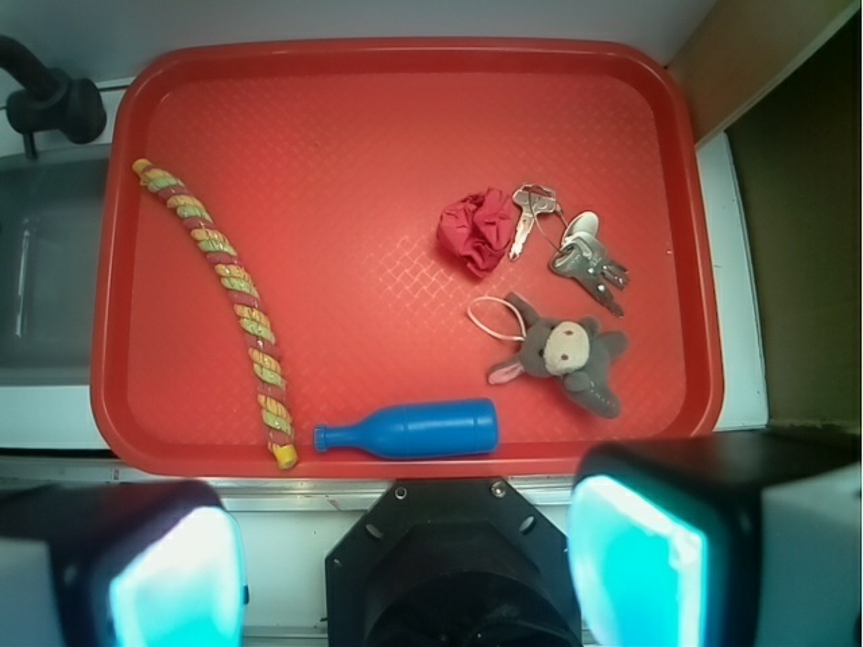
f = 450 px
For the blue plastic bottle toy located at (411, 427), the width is 3.0 cm.
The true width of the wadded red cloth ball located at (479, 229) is 4.2 cm.
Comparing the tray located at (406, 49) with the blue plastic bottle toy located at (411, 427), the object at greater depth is the tray.
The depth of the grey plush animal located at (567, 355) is 26.6 cm.
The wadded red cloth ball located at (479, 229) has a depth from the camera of 25.4 cm.
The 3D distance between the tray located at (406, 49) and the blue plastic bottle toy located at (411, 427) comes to 25.6 cm.
